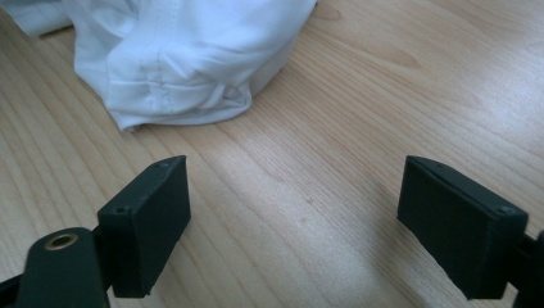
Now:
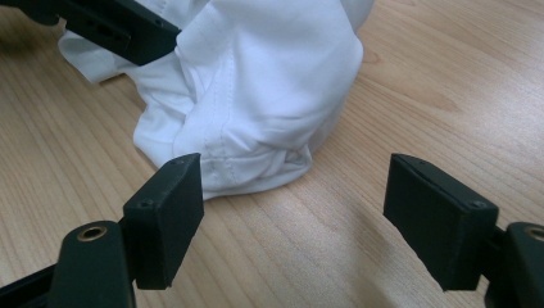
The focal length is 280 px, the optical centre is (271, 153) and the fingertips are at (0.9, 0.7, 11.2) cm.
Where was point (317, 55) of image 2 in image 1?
out of view
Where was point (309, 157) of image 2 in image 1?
[249, 96]
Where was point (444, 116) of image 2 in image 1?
[403, 71]
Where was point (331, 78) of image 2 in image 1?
[280, 18]
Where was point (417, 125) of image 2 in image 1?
[374, 79]
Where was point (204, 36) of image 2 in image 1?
out of view
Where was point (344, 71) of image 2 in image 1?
[295, 13]
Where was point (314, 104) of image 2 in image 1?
[259, 41]
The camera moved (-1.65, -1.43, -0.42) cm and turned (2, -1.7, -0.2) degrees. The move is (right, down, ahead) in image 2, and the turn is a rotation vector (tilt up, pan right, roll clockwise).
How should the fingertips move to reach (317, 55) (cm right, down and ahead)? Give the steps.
Match in image 1: out of view, so can't triangulate
Depth by eye ~ 8.6 cm
Right of the camera = (x - centre x) * depth / focal length = (317 - 271) * 8.6 / 280 = 1.4 cm
Down from the camera = (y - centre y) * depth / focal length = (55 - 153) * 8.6 / 280 = -3.0 cm
Offset = (right, down, depth) - fingertips = (1.4, -3.0, 8.6) - (0.9, 0.7, 11.2) = (0.5, -3.7, -2.6) cm
Between the fingers? no
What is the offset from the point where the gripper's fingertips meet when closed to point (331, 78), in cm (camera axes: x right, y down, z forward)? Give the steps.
Match in image 1: (280, 18)
Lens distortion: small
Corrected for the turn = (280, 18) rotated by (-2, 1.7, 0.2) degrees = (289, 30)
Disparity in y = 30 - 78 = -48 px
Pixels from centre = 30 - 153 = -123 px
Depth = (focal length * move down - pixels from centre * move ahead) / disparity = (280 * (-1.43) - (-123) * (-0.42)) / (-48) = (-400.4 - 51.66) / (-48) = -452.06 / (-48) = 9.4 cm
Right of the camera = (x - centre x) * depth / focal length = (331 - 271) * 9.4 / 280 = 2.0 cm
Down from the camera = (y - centre y) * depth / focal length = (78 - 153) * 9.4 / 280 = -2.5 cm
Offset = (right, down, depth) - fingertips = (2.0, -2.5, 9.4) - (0.9, 0.7, 11.2) = (1.1, -3.2, -1.8) cm
Between the fingers? no
